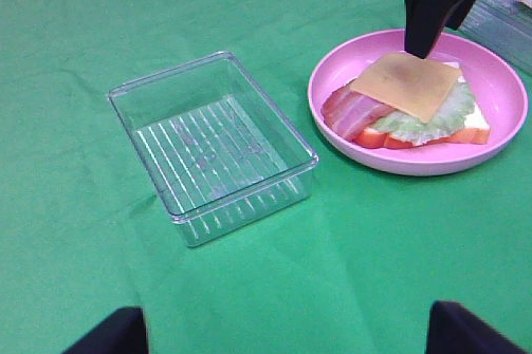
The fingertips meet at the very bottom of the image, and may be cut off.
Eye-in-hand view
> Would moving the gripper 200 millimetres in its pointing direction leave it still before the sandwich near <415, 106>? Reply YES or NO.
YES
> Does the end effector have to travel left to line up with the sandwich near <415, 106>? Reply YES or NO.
NO
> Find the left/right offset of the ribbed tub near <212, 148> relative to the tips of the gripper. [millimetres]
Probably 66 millimetres left.
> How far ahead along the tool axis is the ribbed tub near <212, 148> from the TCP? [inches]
Around 15.9 inches to go.
